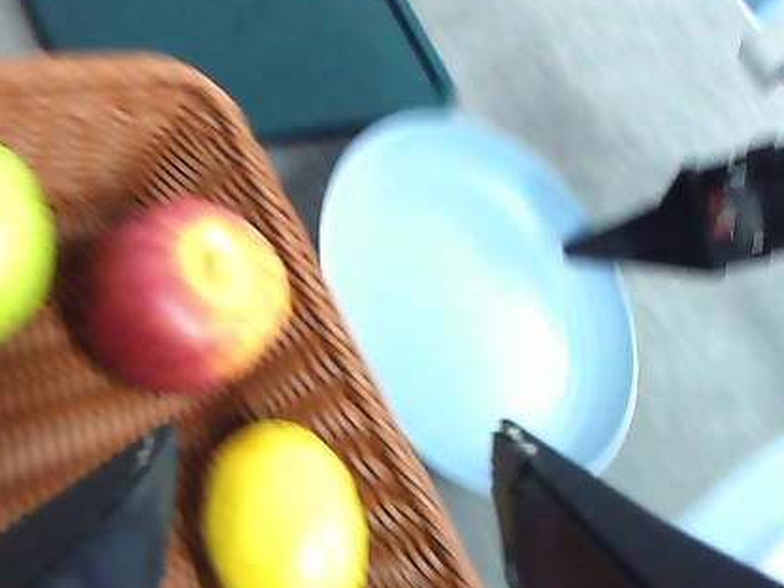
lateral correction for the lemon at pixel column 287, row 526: left
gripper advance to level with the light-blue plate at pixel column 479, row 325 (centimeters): 33.4
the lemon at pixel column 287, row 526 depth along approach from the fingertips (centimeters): 13.5
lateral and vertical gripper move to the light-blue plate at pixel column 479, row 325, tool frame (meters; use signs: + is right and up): +0.082, -0.125
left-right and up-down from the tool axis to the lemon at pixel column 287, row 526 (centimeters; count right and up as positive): -1.7, -11.4
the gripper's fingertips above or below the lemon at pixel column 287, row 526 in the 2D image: above
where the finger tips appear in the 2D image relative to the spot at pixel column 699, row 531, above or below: above
